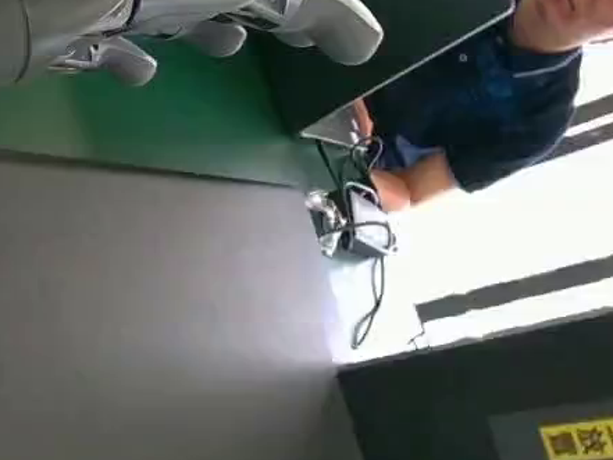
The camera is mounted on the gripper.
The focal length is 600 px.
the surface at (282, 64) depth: 56.3 cm
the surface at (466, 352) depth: 38.7 cm
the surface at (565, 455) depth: 36.2 cm
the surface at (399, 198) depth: 98.7 cm
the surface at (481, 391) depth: 38.2 cm
